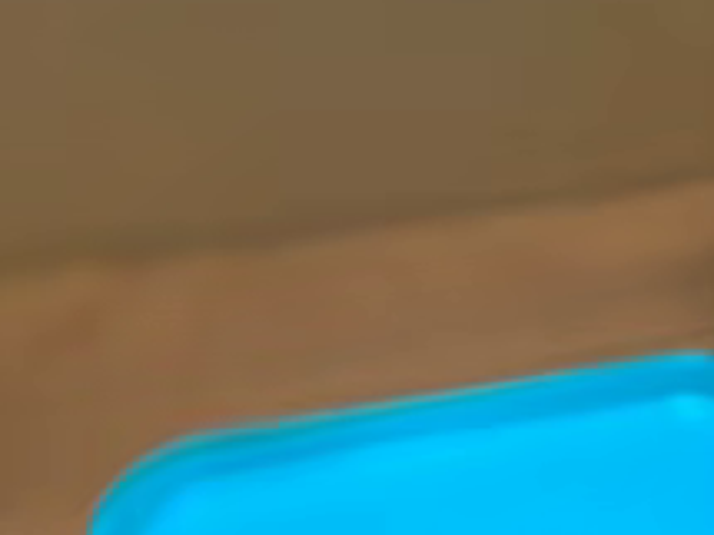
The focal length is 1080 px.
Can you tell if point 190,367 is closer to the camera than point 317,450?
no

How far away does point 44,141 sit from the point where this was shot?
62.7 cm

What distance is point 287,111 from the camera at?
63.5 cm

